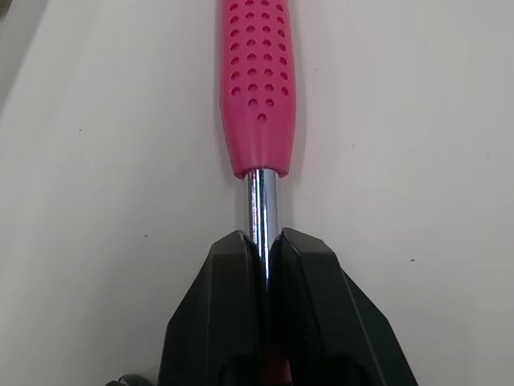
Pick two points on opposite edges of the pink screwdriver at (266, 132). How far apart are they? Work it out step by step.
Actual size ≈ 1.9 cm
Edge pixels: (225, 132), (294, 132)
Size in the image = 294 - 225 = 69 px
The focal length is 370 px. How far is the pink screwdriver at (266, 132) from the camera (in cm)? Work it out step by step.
Distance = focal length × actual size / size in the image = 370 × 1.9 / 69 = 10.2 cm
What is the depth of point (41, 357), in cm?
9.3
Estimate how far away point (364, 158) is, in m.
0.10
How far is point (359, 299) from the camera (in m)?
0.07
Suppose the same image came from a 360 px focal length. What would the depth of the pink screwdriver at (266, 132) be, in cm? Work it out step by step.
Distance = focal length × actual size / size in the image = 360 × 1.9 / 69 = 9.9 cm
